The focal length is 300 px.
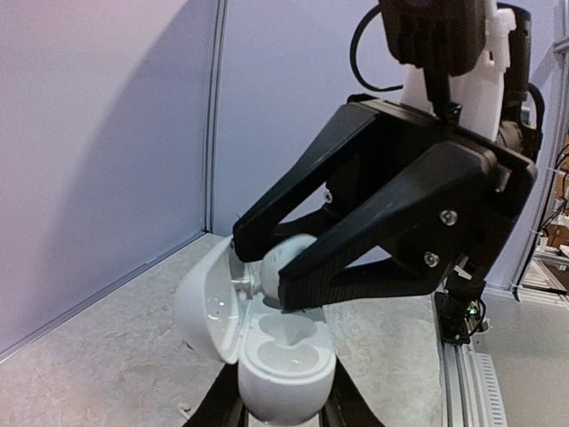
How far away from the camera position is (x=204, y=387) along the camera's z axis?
40.8 centimetres

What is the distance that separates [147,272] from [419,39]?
0.757m

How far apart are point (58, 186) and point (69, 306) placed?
26.3cm

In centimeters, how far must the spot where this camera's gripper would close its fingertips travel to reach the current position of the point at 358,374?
45.3

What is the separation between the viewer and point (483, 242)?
0.109m

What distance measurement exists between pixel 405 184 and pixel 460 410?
19.91 inches

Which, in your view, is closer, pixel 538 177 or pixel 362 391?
pixel 362 391

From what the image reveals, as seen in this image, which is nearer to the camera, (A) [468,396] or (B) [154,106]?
(A) [468,396]

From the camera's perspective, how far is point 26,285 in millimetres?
418

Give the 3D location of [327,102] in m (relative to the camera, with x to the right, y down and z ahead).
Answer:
(0.126, -0.292, 0.791)

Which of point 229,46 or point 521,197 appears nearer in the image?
point 521,197

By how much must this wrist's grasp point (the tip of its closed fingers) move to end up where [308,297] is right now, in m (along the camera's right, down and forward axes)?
(0.008, -0.026, -0.003)

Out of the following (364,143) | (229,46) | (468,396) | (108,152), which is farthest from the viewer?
(229,46)

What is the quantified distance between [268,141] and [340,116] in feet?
2.552

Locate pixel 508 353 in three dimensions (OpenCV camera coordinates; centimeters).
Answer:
(49.2, 31.4, 47.9)

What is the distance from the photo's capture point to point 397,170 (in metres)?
0.127

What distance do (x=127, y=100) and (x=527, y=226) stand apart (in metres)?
1.090

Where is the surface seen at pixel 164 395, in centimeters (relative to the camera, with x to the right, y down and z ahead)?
(-17.9, 28.3, 37.7)

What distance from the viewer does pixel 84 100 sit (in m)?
0.484

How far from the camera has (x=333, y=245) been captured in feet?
0.280

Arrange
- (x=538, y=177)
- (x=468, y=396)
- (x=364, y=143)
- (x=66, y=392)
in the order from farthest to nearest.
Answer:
(x=538, y=177) > (x=468, y=396) > (x=66, y=392) > (x=364, y=143)

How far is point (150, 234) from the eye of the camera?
2.515 ft

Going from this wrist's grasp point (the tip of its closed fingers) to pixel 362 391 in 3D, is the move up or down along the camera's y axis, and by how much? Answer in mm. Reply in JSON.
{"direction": "down", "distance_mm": 244}

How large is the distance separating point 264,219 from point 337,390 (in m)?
0.059

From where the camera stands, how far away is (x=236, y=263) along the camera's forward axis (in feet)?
0.326

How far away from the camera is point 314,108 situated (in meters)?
0.808

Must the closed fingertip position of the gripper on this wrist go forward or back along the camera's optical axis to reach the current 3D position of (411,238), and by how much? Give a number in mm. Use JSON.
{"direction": "forward", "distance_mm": 21}
